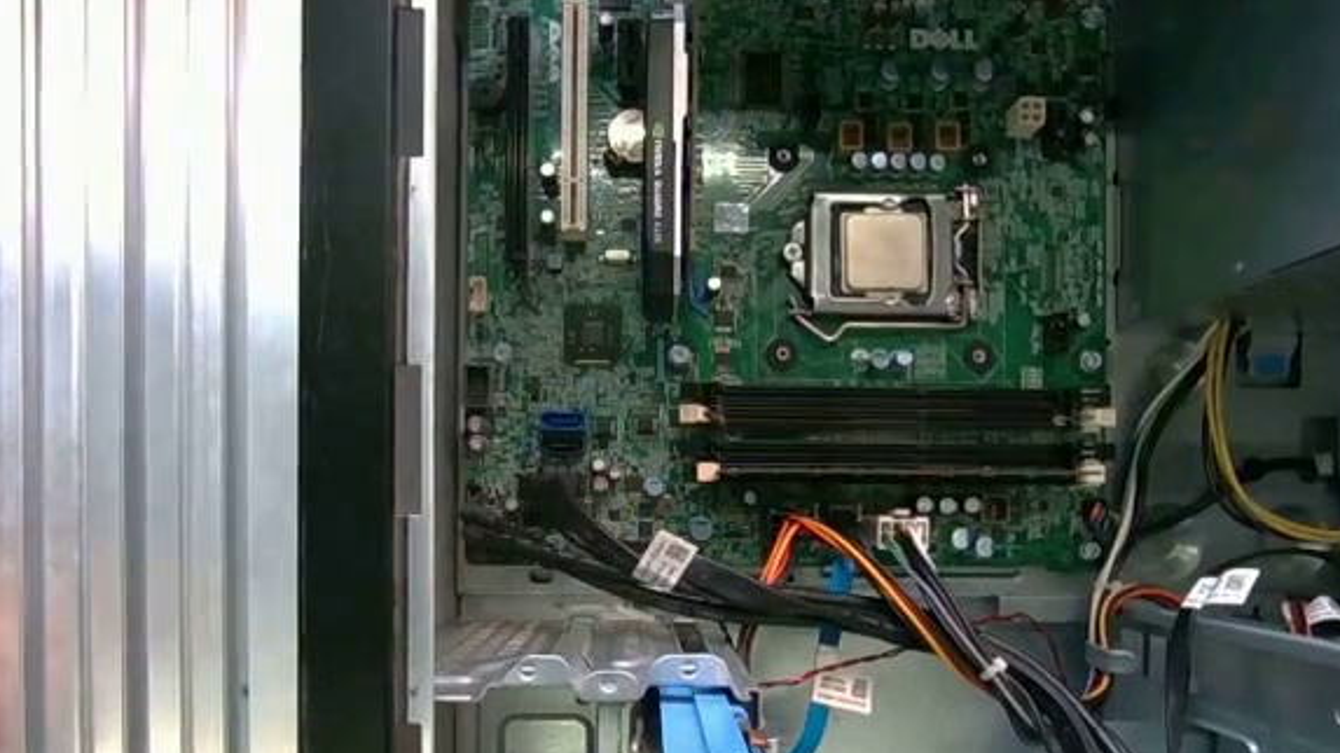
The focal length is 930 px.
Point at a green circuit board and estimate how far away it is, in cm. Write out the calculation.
Location: (871, 80)
Edge pixels: (466, 256), (1104, 256)
Span in the image = 1104 − 466 = 638 px
Actual span ≈ 24.3 cm
Depth = focal length × actual span ÷ span in the image = 930 × 24.3 ÷ 638 = 35.4 cm
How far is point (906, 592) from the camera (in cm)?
30.1
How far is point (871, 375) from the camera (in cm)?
35.0
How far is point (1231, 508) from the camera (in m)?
0.326
